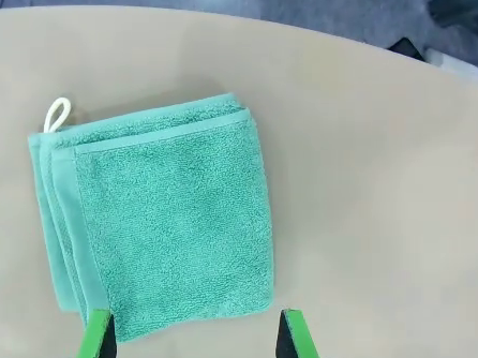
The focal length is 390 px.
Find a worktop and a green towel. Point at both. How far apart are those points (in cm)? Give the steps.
Worktop: pixel (398, 176), depth ≈ 29.3 cm
Green towel: pixel (163, 213), depth ≈ 29.7 cm
Offset in the image plane ≈ 19.9 cm
Depth offset = 29.7 - 29.3 = 0.4 cm
Straight-line distance = sqrt(offset in the image plane^2 + depth offset^2) = sqrt(19.9^2 + 0.4^2) = 19.9 cm
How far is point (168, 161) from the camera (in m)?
0.283
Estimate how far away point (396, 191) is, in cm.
29.7
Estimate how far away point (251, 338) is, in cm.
34.7
